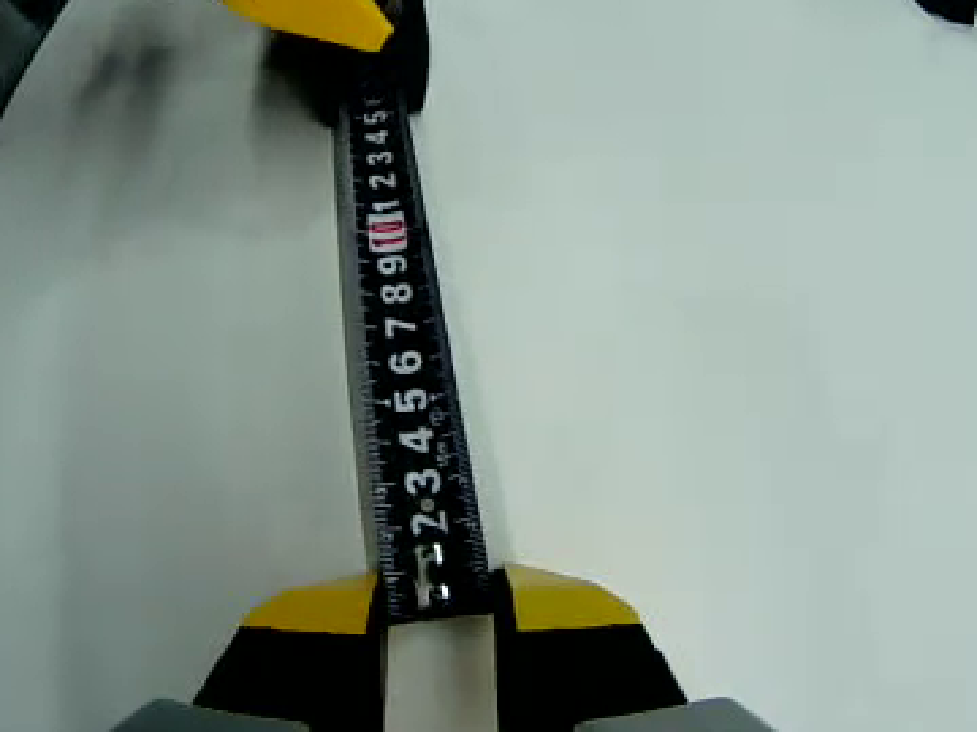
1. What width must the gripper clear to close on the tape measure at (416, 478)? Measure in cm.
~2.3 centimeters.
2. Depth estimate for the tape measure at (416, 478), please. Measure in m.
~0.122 meters.
